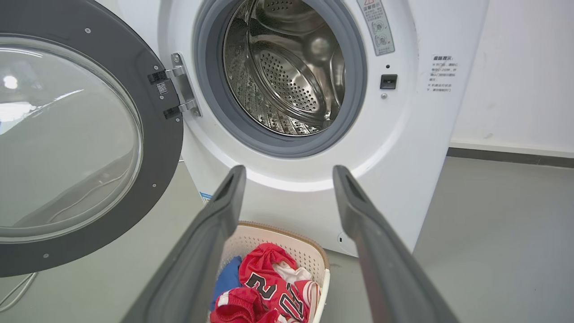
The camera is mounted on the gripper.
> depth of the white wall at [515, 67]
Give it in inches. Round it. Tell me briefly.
About 27 inches.
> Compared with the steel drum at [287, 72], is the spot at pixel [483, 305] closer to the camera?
yes
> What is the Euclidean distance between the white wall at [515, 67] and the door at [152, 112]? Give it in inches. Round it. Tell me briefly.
The distance is about 42 inches.
